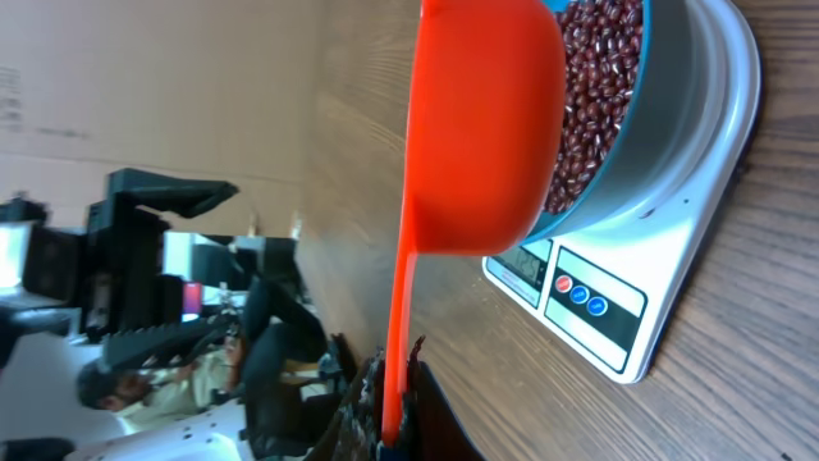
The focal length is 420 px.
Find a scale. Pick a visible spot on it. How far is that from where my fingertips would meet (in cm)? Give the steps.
Where the fingertips would meet: at (405, 381), depth ≈ 9.5 cm
Scale: at (593, 279), depth ≈ 25.5 cm
Ahead = object depth - fingertip depth = 25.5 - 9.5 = 16.0 cm
Right of the fingertips ≈ 11.5 cm
Down from the fingertips ≈ -0.3 cm
Straight-line distance = √(ahead² + right² + down²) = √(16.0² + 11.5² + (-0.3)²) = 19.7 cm
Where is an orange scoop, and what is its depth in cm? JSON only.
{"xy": [484, 126], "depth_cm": 8.9}
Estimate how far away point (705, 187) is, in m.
0.200
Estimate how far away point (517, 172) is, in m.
0.091
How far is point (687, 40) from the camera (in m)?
0.164
